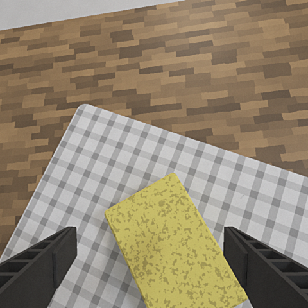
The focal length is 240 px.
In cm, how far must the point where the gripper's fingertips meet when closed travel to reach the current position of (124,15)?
30.5

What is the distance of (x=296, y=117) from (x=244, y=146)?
64 mm

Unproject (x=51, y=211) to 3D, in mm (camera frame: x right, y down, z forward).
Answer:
(-110, 61, 256)

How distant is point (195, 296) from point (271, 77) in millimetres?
236

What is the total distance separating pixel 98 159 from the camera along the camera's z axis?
0.873 feet

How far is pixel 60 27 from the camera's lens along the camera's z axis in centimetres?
33.1

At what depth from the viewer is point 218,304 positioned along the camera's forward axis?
18.3 centimetres

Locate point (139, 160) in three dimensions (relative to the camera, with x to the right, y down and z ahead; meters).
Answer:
(-0.016, 0.007, 0.260)

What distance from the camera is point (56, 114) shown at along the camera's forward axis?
11.51 inches

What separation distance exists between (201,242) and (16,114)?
265mm

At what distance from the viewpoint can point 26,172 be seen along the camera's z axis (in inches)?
10.84

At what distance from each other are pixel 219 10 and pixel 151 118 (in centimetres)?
16.8

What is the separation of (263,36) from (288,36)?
0.091 feet

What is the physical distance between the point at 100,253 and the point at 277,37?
0.31m

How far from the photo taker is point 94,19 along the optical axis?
328 mm

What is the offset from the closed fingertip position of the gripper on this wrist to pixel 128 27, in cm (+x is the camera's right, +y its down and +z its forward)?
(-3.1, -21.5, 18.4)

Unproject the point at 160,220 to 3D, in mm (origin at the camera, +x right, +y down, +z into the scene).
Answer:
(5, 57, 205)

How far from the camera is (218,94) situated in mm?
274

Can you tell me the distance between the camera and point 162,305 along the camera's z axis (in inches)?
7.37

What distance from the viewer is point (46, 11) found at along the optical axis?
49.46 inches
